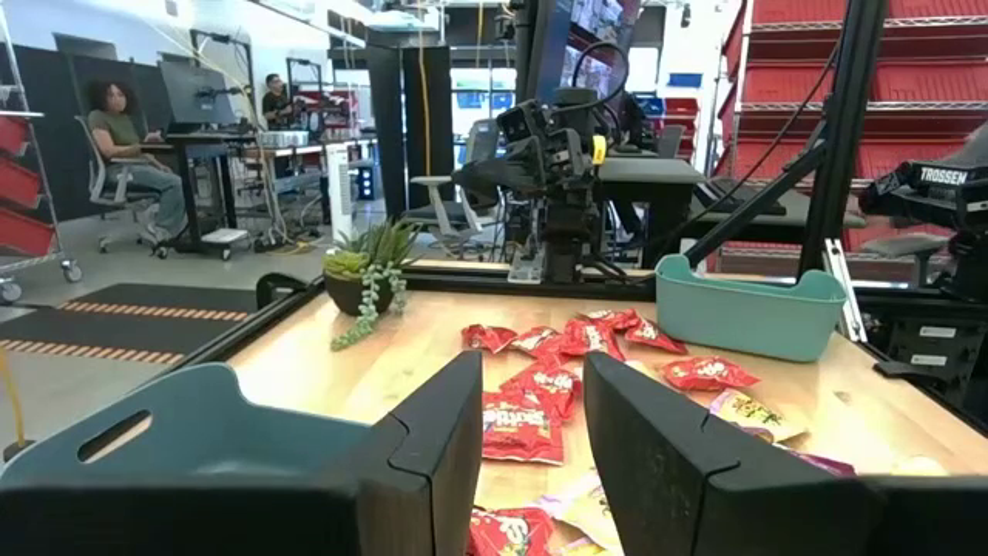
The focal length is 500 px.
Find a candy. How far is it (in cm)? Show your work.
Position in the image: (701, 372)
Edges: (663, 373), (749, 373)
Span in pixels = 749 − 663 = 86 px
Real span ≈ 8.5 cm
Depth = focal length × real span / span in pixels = 500 × 8.5 / 86 = 49.4 cm
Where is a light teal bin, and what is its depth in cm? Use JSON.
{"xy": [774, 322], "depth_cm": 54.5}
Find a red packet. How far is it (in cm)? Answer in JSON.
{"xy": [522, 430], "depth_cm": 39.5}
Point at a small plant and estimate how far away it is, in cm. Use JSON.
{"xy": [368, 260], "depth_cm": 65.8}
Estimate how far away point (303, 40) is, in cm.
476.0
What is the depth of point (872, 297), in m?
0.735
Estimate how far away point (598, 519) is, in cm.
32.6
